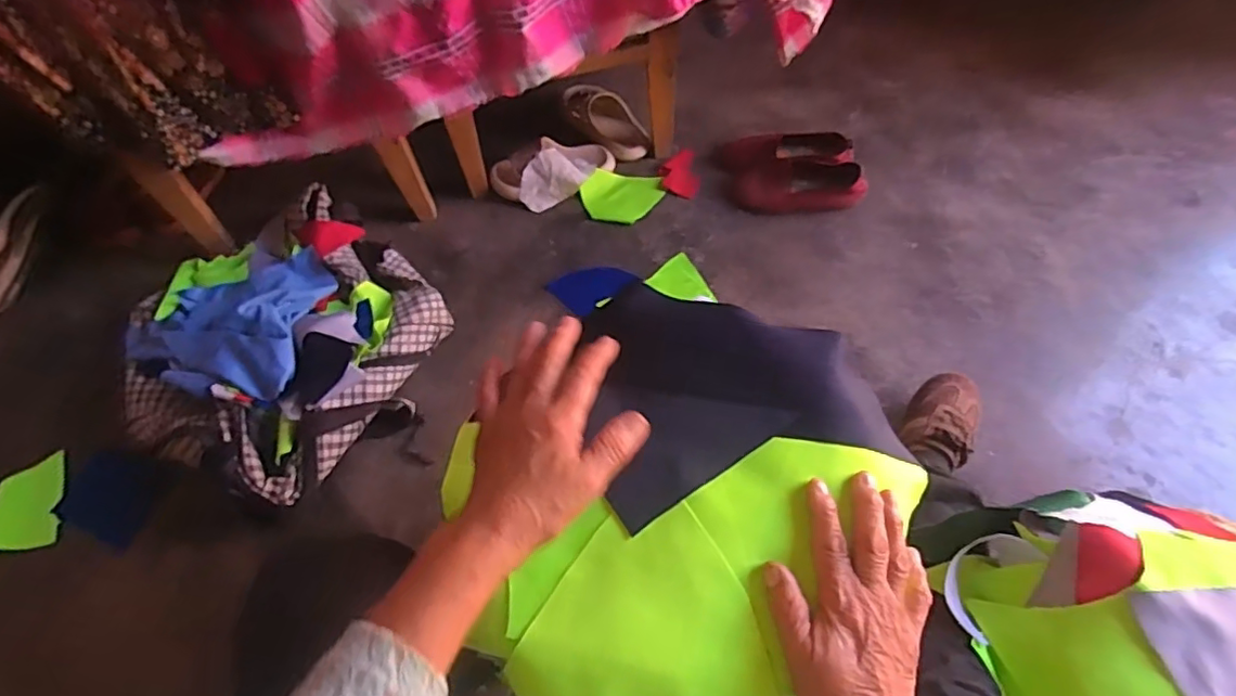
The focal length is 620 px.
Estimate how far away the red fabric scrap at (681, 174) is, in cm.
117.0
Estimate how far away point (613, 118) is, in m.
1.171
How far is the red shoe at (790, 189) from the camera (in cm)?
111.3
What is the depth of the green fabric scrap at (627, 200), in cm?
114.7
